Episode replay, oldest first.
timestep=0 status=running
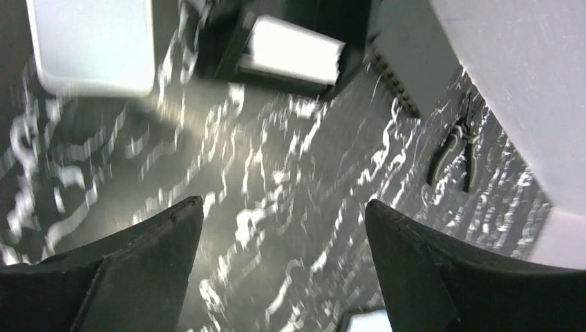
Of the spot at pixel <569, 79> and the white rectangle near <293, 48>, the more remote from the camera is the spot at pixel <569, 79>.
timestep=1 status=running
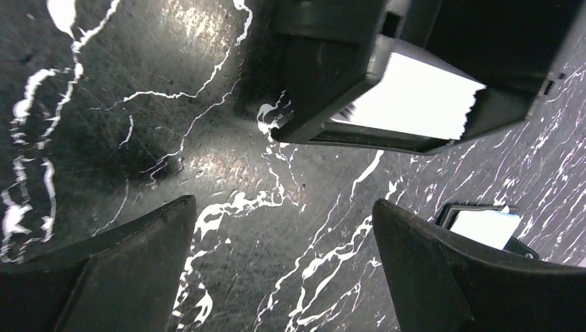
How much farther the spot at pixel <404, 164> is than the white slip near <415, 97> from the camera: 0.108 meters.
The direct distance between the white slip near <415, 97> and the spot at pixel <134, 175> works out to 0.144 meters.
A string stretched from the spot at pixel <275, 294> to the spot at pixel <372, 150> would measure 0.138 meters.
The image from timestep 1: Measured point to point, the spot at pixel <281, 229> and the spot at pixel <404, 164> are 0.116 meters apart.
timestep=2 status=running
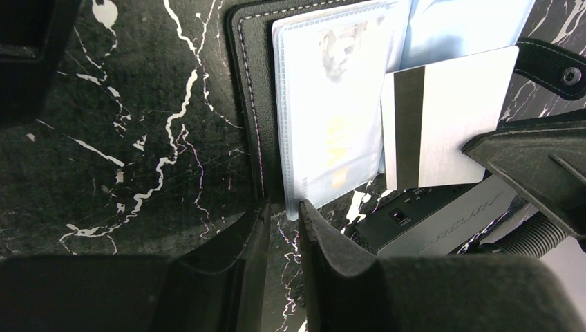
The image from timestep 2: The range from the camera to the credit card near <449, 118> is 0.146 meters.
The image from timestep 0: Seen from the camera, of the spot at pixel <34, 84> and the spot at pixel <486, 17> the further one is the spot at pixel <486, 17>.
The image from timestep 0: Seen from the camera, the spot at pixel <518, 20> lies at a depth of 0.351 meters.
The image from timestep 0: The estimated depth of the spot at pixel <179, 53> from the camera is 0.249 meters.
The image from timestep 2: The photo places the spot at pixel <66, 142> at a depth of 0.093 meters.
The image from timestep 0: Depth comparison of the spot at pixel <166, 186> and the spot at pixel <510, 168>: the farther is the spot at pixel <510, 168>.
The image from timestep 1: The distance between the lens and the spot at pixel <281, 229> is 0.215 meters.
